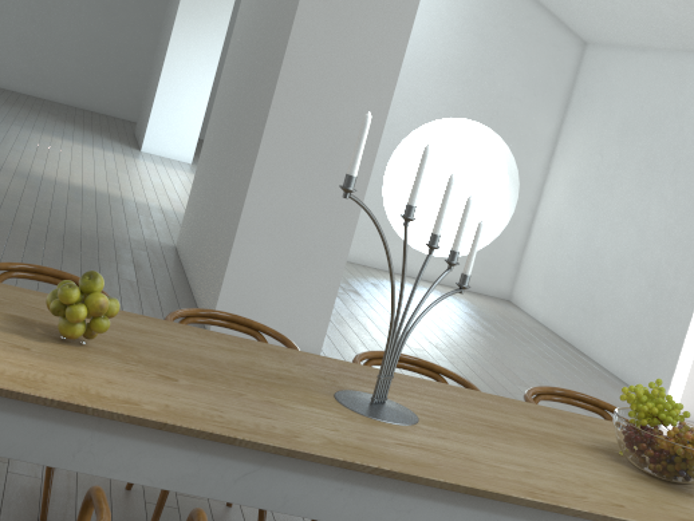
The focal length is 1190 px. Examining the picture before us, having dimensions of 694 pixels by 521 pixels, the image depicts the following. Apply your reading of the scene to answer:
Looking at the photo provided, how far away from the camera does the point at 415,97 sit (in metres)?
11.3

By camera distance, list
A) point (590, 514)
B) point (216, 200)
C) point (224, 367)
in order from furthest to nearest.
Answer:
1. point (216, 200)
2. point (224, 367)
3. point (590, 514)

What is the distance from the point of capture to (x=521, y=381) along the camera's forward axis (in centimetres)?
846

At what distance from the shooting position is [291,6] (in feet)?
23.2

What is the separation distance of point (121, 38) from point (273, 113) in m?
13.0

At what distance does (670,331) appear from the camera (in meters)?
9.01

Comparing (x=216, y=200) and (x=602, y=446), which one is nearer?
(x=602, y=446)

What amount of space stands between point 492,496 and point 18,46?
17262 mm

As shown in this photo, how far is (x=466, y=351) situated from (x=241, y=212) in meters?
2.56

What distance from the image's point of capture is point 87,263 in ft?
26.8

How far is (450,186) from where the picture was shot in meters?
3.58

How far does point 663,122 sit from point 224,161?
377cm

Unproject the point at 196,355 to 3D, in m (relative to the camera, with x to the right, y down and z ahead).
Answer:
(-0.46, 0.29, 3.64)

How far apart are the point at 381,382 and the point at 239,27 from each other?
6005 millimetres

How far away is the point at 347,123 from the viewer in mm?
7086

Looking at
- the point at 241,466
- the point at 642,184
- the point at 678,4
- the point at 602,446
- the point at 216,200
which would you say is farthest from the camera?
the point at 642,184

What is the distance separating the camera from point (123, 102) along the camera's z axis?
19.5 metres

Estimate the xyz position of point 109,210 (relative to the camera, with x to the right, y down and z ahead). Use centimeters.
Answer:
(-212, -44, 1047)

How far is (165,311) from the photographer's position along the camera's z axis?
746 cm

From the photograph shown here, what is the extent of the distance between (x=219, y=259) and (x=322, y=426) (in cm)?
425

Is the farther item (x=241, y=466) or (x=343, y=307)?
(x=343, y=307)

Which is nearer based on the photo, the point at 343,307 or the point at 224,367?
the point at 224,367

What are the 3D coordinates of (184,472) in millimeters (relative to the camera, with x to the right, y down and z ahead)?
(-415, 536, 3042)
